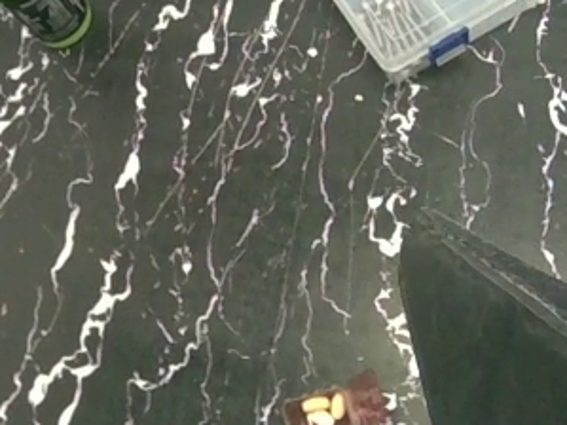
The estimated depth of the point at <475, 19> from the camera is 0.52 m.
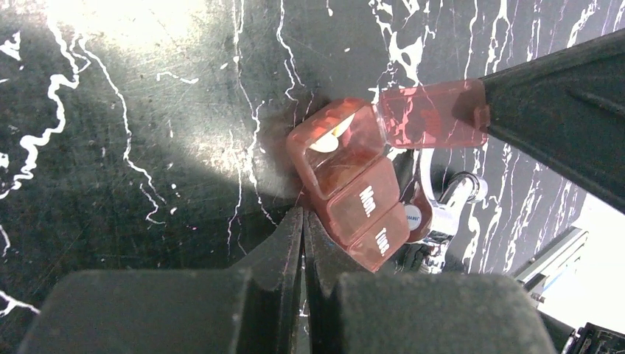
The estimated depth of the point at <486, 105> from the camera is 0.11 m.
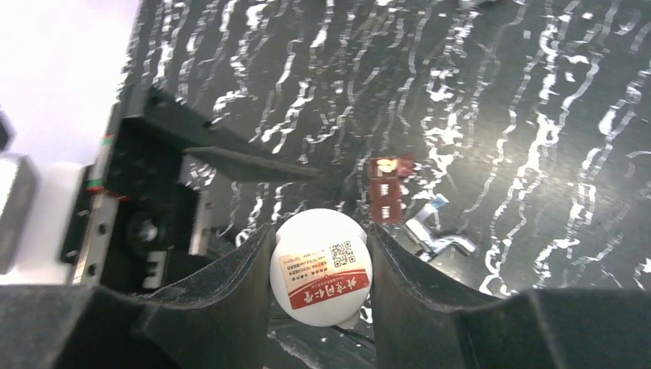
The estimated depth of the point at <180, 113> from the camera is 0.19 m.
